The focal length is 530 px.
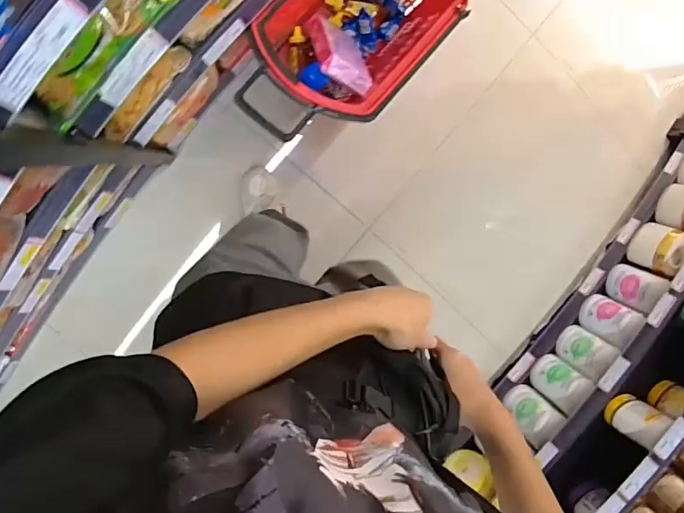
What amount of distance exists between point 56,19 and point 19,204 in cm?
32.9

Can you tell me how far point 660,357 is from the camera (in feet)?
3.697

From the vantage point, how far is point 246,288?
579mm

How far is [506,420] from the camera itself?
0.535 metres

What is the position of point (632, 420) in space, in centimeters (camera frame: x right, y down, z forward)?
(68.0, 35.8, 105.3)

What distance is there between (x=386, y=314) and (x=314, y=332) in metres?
0.082

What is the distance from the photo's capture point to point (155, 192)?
141.3cm

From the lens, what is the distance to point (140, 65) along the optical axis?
569mm

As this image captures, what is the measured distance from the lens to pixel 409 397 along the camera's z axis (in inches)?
19.99

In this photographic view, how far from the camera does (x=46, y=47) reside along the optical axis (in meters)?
0.334

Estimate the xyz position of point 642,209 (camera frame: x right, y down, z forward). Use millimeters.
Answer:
(938, -158, 1462)

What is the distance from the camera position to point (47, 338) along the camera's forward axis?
4.385ft

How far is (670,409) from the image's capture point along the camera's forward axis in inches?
42.45

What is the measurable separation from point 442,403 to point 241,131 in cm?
116.9

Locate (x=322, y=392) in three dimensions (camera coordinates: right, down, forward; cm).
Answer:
(-1.6, 11.9, 46.0)
